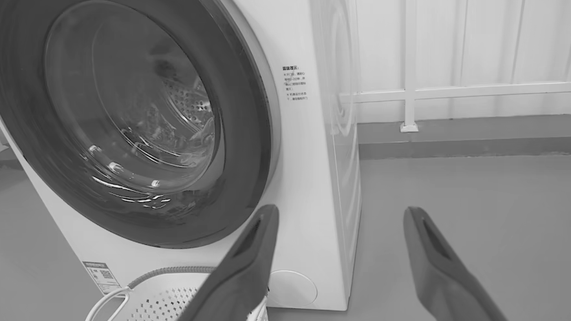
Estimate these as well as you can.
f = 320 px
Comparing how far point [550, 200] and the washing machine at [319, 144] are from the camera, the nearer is the washing machine at [319, 144].
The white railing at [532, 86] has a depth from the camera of 106 centimeters.
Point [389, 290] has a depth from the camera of 65 centimeters.
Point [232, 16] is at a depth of 38 centimeters.
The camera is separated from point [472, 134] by 111 centimeters.
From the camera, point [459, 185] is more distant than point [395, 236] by 17 centimeters.
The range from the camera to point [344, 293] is 58 centimeters.
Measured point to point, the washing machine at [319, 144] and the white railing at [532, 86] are 108 centimeters apart.
